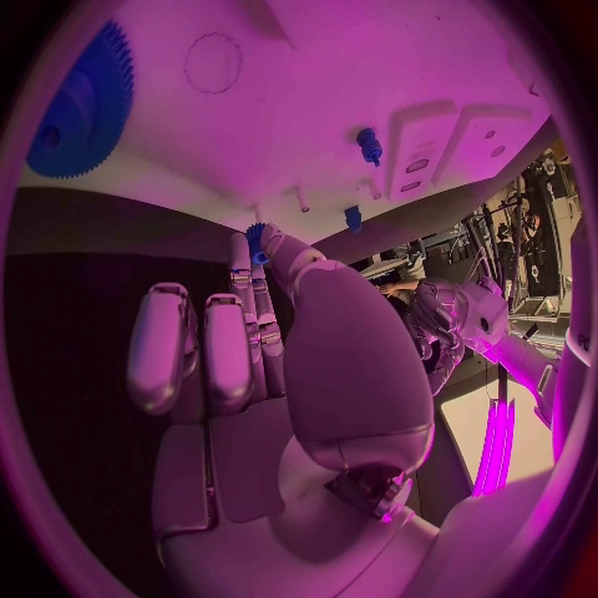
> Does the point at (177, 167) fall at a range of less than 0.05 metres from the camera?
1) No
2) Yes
1)
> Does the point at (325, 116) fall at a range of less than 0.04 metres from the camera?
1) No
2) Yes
1)
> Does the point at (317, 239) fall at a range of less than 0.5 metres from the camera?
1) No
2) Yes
2)
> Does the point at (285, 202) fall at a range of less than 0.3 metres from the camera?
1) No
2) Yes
2)
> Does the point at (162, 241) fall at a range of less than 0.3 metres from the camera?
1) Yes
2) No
1)
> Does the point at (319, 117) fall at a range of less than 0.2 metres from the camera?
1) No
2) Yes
2)
